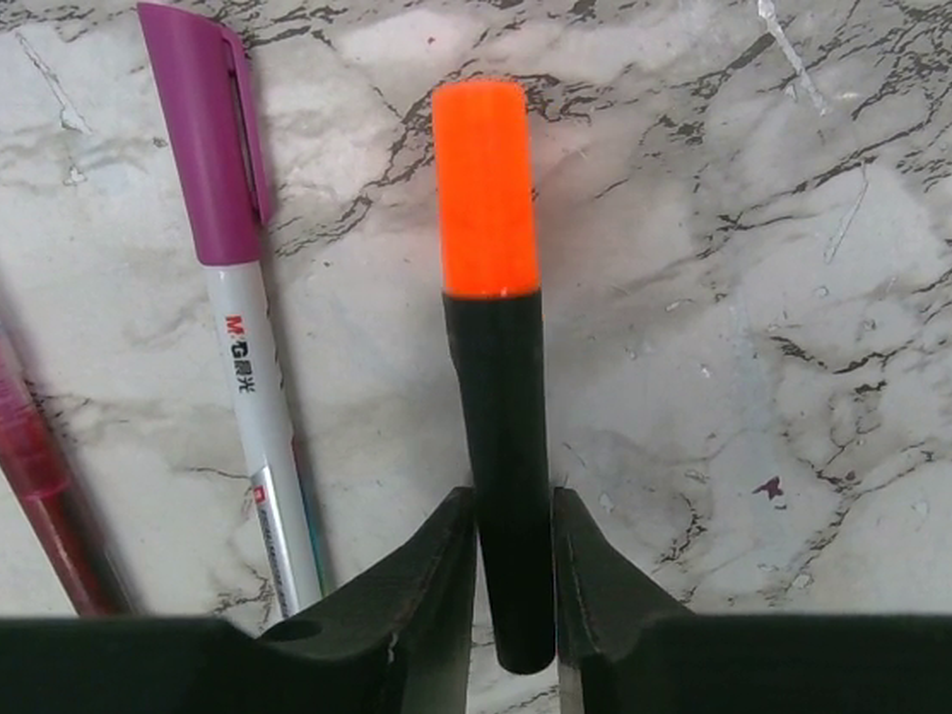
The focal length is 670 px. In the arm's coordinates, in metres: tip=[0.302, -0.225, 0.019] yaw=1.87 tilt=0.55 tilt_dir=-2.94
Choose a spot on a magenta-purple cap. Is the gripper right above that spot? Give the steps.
Magenta-purple cap: at (197, 58)
Where the gripper would land: (517, 502)
Gap right in the image ≈ -0.052 m
Gap up in the image ≈ 0.087 m
Image right, in the arm's axes = (cos(yaw), sin(yaw)) = (cos(1.87), sin(1.87)) = (-0.295, 0.956)
Image up, in the arm's axes = (-sin(yaw), cos(yaw)) = (-0.956, -0.295)
Move = gap right × image right + gap up × image up = -0.052 × (-0.295, 0.956) + 0.087 × (-0.956, -0.295) = (-0.068, -0.075) m
Goal = tip + move = (0.302, -0.225) + (-0.068, -0.075) = (0.234, -0.300) m
Length of the move = √((-0.068)² + (-0.075)²) = 0.101 m
Lined up (within 0.02 m)? 0.101 ≥ 0.02, so no
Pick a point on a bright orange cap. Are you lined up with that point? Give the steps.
Bright orange cap: at (479, 115)
Where the gripper would land: (517, 502)
Gap right in the image ≈ -0.006 m
Gap up in the image ≈ 0.077 m
Image right, in the arm's axes = (cos(yaw), sin(yaw)) = (cos(1.87), sin(1.87)) = (-0.295, 0.956)
Image up, in the arm's axes = (-sin(yaw), cos(yaw)) = (-0.956, -0.295)
Move = gap right × image right + gap up × image up = -0.006 × (-0.295, 0.956) + 0.077 × (-0.956, -0.295) = (-0.072, -0.028) m
Goal = tip + move = (0.302, -0.225) + (-0.072, -0.028) = (0.230, -0.253) m
Length of the move = √((-0.072)² + (-0.028)²) = 0.077 m
Lined up (within 0.02 m)? 0.077 ≥ 0.02, so no
